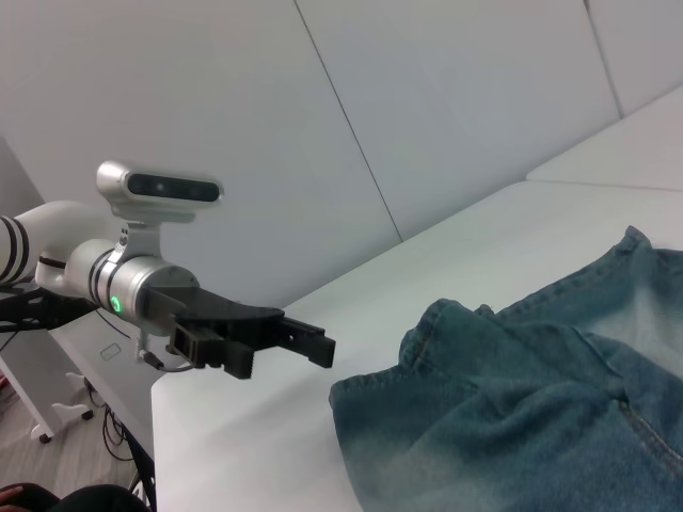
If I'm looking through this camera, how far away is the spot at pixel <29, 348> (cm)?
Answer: 301.2 centimetres.
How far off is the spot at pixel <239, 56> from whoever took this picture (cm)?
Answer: 81.2 centimetres.
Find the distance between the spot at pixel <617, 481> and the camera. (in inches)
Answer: 13.7 inches.
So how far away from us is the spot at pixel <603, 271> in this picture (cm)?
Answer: 56.6 centimetres.
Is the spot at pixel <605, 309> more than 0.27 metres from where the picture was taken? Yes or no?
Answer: Yes.
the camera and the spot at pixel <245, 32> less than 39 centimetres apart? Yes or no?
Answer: No.
